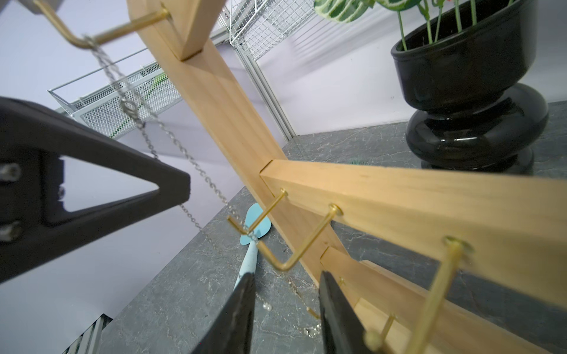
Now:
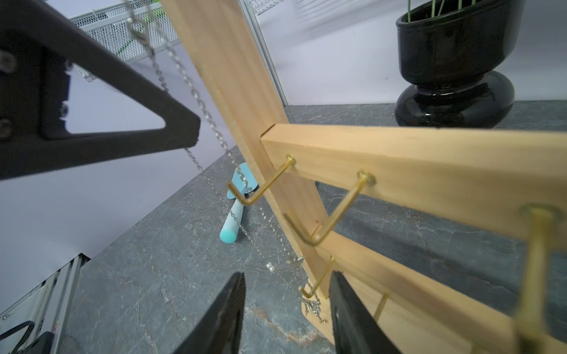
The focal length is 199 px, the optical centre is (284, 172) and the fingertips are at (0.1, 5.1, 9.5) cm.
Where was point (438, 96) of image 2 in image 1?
[453, 120]
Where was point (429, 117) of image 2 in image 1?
[446, 143]
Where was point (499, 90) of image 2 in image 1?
[526, 103]
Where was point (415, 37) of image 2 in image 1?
[414, 65]
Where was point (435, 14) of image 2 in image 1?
[432, 39]
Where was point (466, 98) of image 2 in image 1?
[487, 119]
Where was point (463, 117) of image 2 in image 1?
[486, 140]
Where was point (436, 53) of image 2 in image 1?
[440, 79]
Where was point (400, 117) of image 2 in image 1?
[412, 143]
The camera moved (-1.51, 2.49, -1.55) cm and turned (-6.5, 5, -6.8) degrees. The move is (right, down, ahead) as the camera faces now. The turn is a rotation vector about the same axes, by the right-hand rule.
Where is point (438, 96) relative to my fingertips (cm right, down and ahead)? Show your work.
Match in image 1: (453, 120)
Lens distortion: small, but non-square pixels can throw off triangulation
Depth by eye ≈ 19.9 cm
Right of the camera ≈ 15.4 cm
Down from the camera ≈ -7.0 cm
Offset = (right, down, depth) − fingertips = (15.4, -7.0, 19.9) − (0.1, 5.1, 9.5) = (15.3, -12.1, 10.4) cm
Between the fingers? no
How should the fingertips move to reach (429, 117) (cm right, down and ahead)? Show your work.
Match in image 1: (446, 143)
Lens distortion: small, but non-square pixels can throw off triangulation
Depth by eye ≈ 20.8 cm
Right of the camera ≈ 15.2 cm
Down from the camera ≈ -5.3 cm
Offset = (right, down, depth) − fingertips = (15.2, -5.3, 20.8) − (0.1, 5.1, 9.5) = (15.1, -10.4, 11.3) cm
Between the fingers? no
